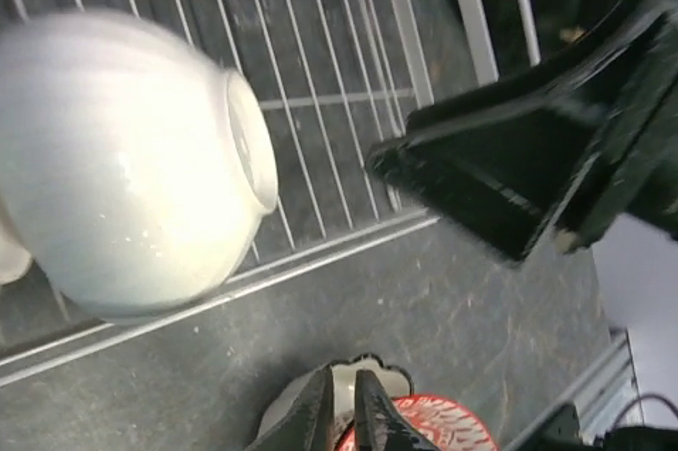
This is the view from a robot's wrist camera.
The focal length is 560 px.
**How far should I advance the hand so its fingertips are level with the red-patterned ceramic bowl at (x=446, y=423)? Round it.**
To be level with the red-patterned ceramic bowl at (x=446, y=423), the gripper must still advance 0.08 meters.

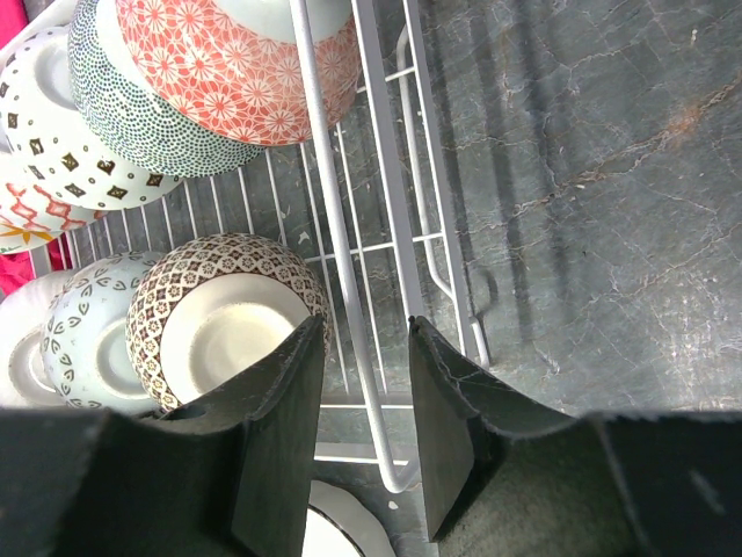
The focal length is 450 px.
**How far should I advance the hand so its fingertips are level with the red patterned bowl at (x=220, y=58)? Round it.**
To be level with the red patterned bowl at (x=220, y=58), the gripper must still advance 0.09 meters.

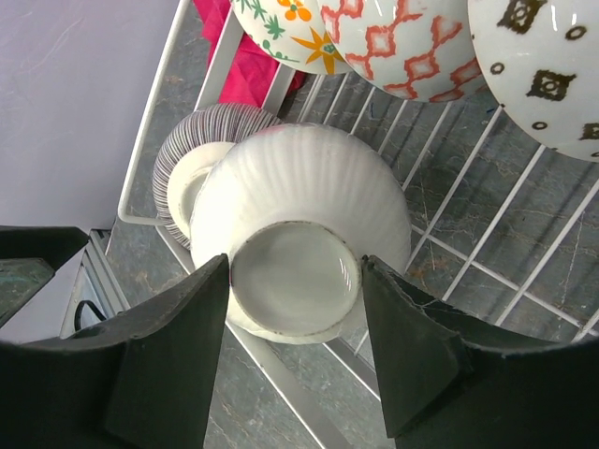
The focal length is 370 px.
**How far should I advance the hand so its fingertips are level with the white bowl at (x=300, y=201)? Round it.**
To be level with the white bowl at (x=300, y=201), the gripper must still advance 0.02 meters.

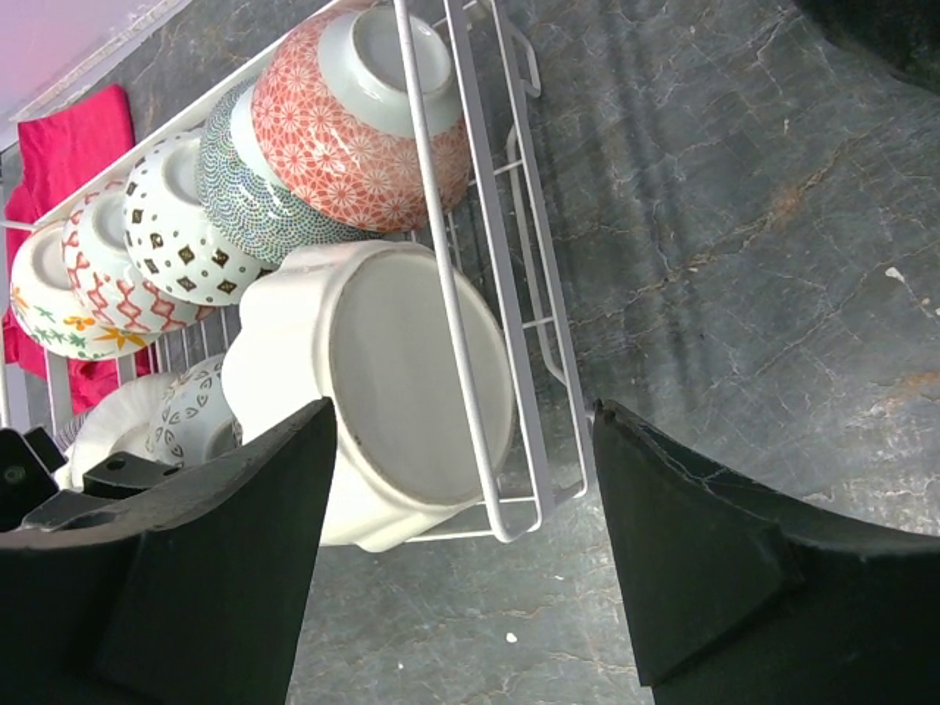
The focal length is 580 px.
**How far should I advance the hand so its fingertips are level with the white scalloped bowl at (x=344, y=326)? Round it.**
To be level with the white scalloped bowl at (x=344, y=326), the gripper must still advance 0.06 meters.

